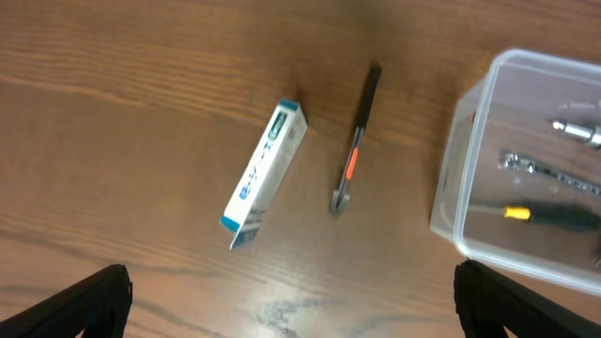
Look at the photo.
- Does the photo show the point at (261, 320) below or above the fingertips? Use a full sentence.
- In the photo, the point at (261, 320) is below the fingertips.
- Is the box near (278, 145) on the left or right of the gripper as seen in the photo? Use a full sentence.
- Relative to the gripper, the box near (278, 145) is on the left.
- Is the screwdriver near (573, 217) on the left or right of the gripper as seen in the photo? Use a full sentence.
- Relative to the gripper, the screwdriver near (573, 217) is on the right.
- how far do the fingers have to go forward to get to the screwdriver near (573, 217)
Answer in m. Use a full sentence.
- Along where the gripper points, the separation between its tips and the screwdriver near (573, 217) is 0.211 meters.
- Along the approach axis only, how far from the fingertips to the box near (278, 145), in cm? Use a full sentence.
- The forward distance from the fingertips along the gripper's pointing direction to the box near (278, 145) is 19.7 centimeters.
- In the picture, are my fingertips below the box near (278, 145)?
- Yes.
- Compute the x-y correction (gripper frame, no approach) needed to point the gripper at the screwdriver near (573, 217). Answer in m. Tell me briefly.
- Go 0.304 meters to the right and 0.125 meters down.
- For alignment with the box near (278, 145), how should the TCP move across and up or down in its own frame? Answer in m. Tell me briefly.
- Go 0.022 meters to the left and 0.033 meters down.
